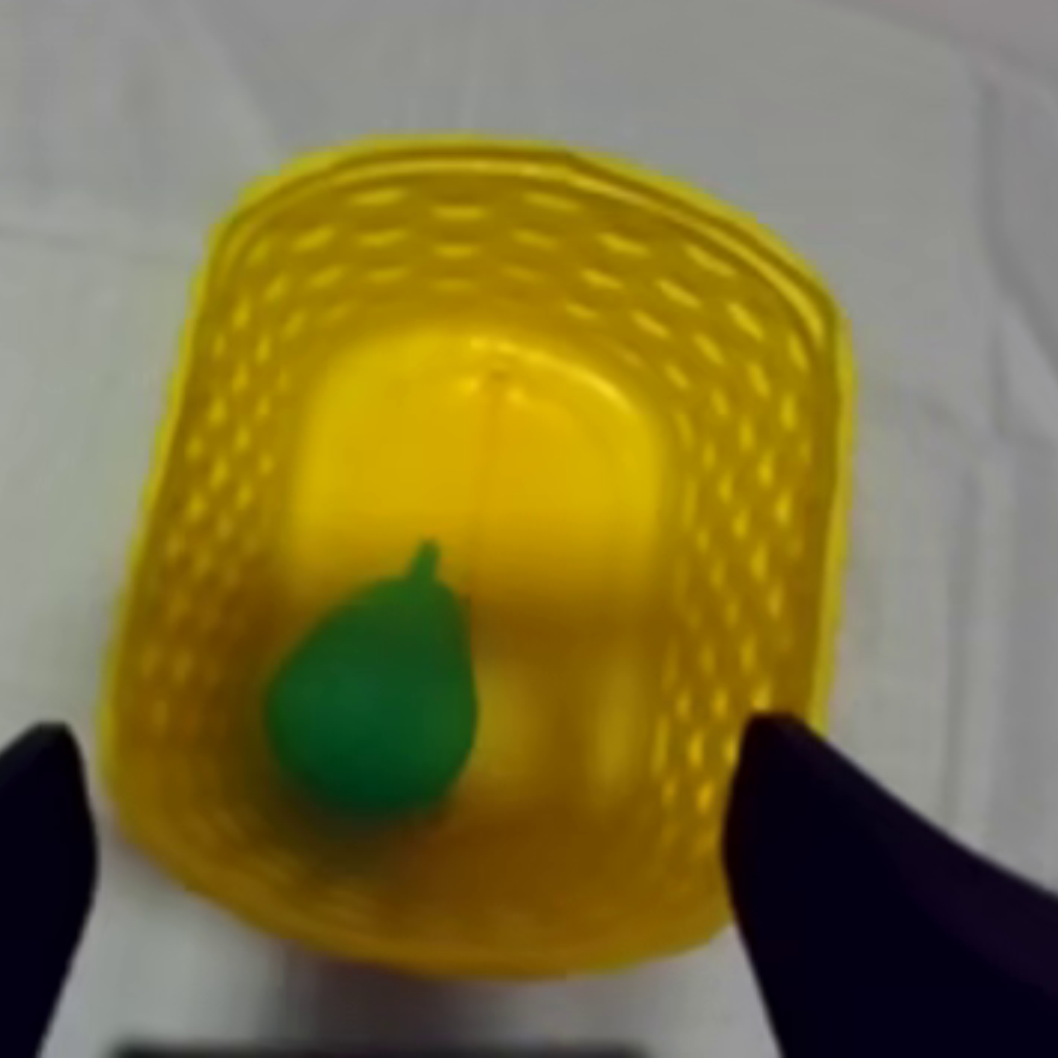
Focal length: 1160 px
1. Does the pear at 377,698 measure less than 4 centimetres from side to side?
No
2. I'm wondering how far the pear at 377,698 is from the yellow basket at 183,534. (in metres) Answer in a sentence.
The straight-line distance between the yellow basket at 183,534 and the pear at 377,698 is 0.070 metres.
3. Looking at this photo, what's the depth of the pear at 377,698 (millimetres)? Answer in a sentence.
The pear at 377,698 sits 318 millimetres from the camera.
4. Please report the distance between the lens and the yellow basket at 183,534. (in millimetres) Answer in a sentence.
The yellow basket at 183,534 lies at roughly 304 millimetres from the camera.
